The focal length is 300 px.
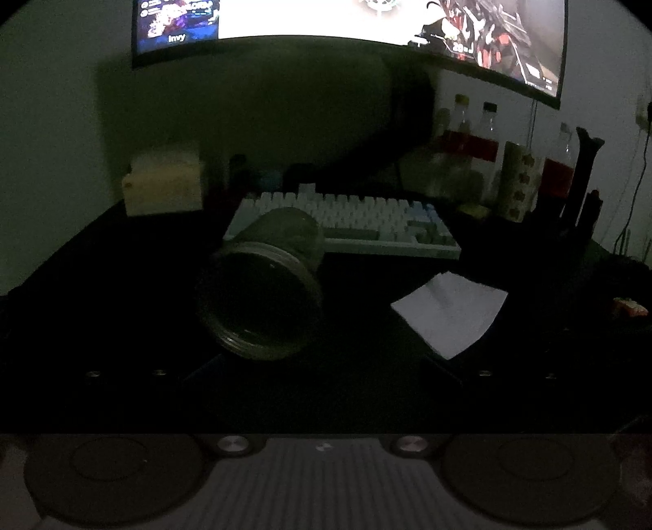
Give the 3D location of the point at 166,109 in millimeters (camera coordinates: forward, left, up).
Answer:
(516, 332, 366)

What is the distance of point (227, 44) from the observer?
0.263 metres

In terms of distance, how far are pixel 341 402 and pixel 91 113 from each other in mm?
791

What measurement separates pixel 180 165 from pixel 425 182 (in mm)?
504

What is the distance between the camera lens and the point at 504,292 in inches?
12.59

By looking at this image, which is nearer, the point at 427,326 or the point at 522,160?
the point at 427,326

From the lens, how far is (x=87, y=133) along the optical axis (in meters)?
0.511

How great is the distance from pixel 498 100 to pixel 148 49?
26.83 inches

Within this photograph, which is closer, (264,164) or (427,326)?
(427,326)

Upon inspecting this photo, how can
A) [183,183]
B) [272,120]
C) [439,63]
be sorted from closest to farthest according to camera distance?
1. [439,63]
2. [183,183]
3. [272,120]

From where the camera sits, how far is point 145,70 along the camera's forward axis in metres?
0.459

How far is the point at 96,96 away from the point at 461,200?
2.979ft

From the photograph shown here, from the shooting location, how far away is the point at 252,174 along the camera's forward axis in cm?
51.8

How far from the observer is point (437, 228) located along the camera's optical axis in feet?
1.373

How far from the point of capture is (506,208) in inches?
20.46

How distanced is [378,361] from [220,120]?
562 mm

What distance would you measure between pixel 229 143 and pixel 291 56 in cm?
22.4

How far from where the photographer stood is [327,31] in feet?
0.865

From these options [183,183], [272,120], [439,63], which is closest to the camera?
[439,63]

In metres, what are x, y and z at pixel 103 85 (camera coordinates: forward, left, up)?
(0.456, 0.502, 0.449)

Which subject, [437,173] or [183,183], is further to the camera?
[437,173]

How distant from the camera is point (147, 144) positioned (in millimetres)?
552

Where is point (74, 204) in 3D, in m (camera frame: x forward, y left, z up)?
(0.604, 0.664, 0.207)
